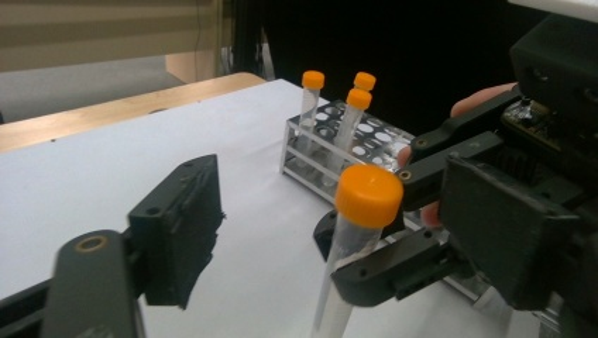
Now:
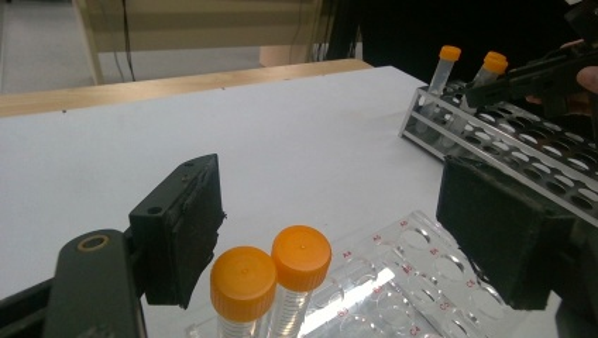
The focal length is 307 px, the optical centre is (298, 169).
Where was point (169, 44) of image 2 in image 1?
[41, 62]
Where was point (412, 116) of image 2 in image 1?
[288, 151]
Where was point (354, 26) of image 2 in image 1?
[257, 26]
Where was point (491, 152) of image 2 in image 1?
hidden
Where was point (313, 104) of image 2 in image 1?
[179, 146]
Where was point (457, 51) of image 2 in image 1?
[321, 77]
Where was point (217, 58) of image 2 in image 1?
[117, 70]
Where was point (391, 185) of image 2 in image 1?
[263, 249]
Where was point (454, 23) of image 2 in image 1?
[351, 21]
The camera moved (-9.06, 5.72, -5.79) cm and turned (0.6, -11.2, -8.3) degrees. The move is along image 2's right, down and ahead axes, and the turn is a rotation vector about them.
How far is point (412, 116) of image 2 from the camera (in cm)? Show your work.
Same point in image 1: (288, 151)
Lens distortion: small
With the camera's turn undone = (288, 151) rotated by (-0.6, 11.2, 8.3) degrees = (351, 157)
Shift in x = 351 - 412 = -61 px
Pixels from centre = 351 - 298 = 53 px
Depth = (focal length * move right - pixels from centre * move ahead) / shift = (307 * (-9.06) - 53 * (-5.79)) / (-61) = (-2781.42 - (-306.87)) / (-61) = -2474.55 / (-61) = 40.6 cm
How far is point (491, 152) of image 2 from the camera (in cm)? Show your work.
Same point in image 1: hidden, so can't triangulate
Depth by eye ~ 34.7 cm
